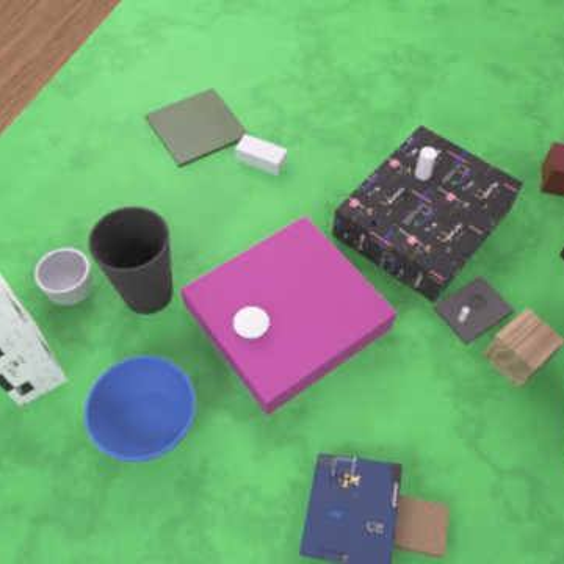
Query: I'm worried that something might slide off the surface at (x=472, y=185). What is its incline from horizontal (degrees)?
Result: 0
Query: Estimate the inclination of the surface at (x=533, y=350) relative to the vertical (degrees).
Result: 90
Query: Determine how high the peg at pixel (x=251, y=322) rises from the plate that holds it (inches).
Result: 0.3
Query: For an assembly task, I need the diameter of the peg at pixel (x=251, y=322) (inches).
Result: 1.4
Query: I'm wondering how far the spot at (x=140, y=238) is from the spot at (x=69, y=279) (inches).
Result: 4.0
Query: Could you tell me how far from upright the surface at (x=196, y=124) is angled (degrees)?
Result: 90
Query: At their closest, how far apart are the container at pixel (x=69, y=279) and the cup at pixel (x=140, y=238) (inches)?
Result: 1.2
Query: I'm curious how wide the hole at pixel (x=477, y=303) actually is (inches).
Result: 0.8
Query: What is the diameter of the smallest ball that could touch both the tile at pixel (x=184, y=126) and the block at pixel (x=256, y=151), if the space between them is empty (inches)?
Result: 0.4
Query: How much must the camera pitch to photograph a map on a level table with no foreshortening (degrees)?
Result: 32
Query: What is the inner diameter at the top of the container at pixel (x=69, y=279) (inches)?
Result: 2.0
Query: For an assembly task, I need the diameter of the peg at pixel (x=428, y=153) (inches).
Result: 0.7
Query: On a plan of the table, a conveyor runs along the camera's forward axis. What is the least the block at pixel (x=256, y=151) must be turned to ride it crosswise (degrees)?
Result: 26
